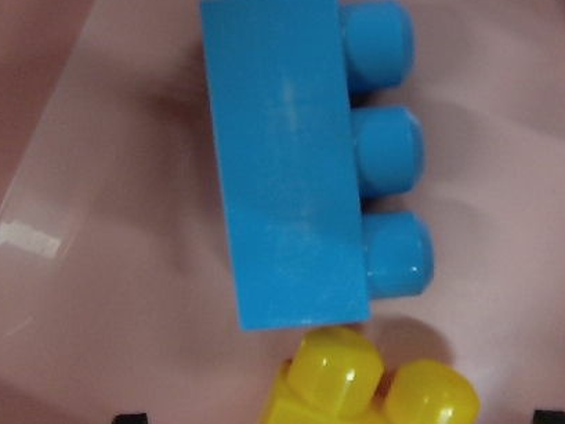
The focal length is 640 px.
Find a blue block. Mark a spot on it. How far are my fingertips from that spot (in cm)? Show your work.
Where the fingertips would meet: at (343, 420), depth ≈ 16.0 cm
Blue block: at (300, 155), depth ≈ 19.2 cm
Forward = object depth − fingertip depth = 19.2 − 16.0 = 3.2 cm
Right of the fingertips ≈ -1.1 cm
Down from the fingertips ≈ -6.8 cm
Total distance = √(forward² + right² + down²) = √(3.2² + (-1.1)² + (-6.8)²) = 7.6 cm
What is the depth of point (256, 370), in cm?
24.3
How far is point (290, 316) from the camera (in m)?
0.195
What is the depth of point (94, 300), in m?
0.240
